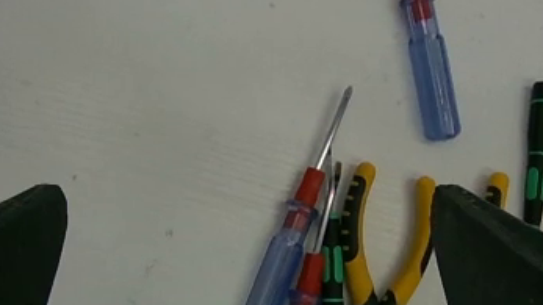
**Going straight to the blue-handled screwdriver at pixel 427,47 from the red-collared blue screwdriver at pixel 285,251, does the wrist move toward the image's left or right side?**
Right.

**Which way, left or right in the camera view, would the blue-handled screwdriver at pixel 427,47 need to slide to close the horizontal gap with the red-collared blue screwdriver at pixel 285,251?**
Left.

